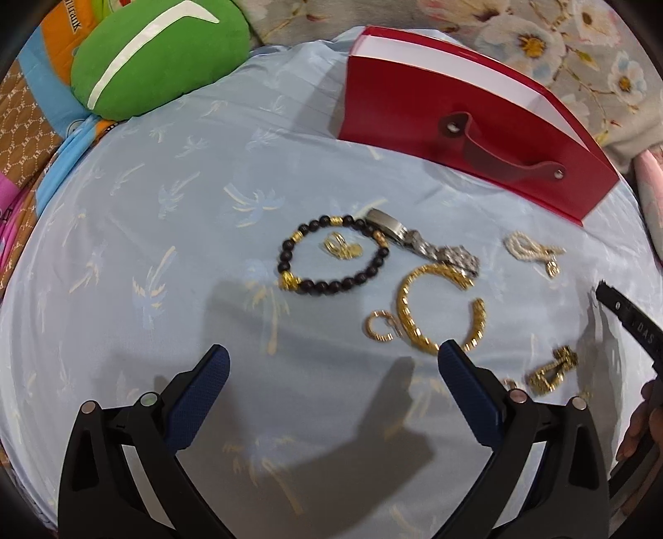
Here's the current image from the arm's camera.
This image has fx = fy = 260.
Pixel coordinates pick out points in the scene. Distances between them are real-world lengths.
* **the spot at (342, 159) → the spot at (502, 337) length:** 185mm
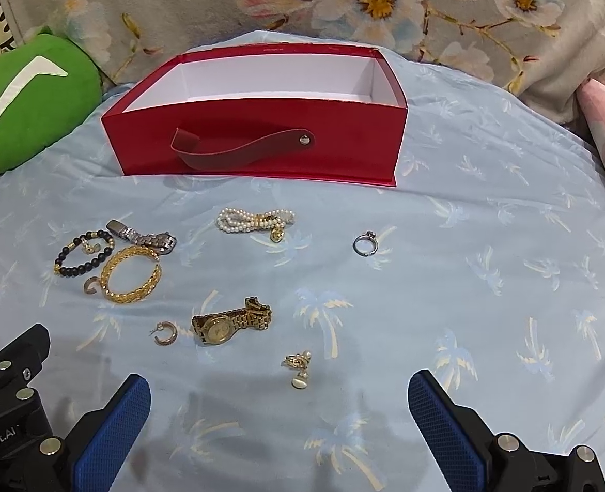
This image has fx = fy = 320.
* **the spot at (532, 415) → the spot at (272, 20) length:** 689mm
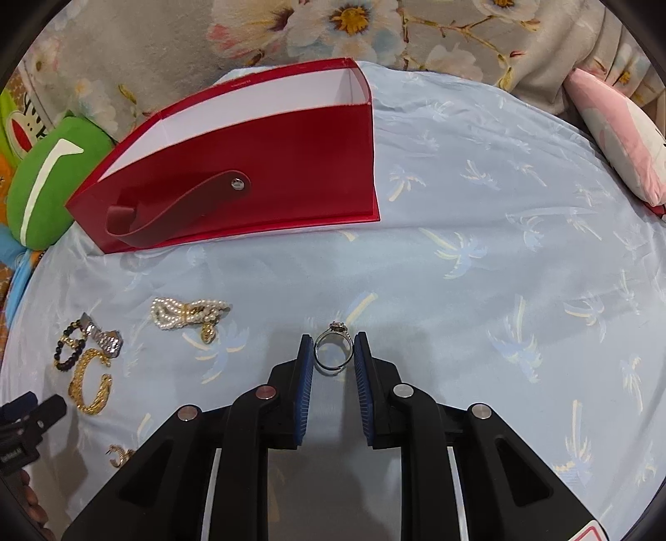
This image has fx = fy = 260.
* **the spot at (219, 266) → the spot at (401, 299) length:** 128mm
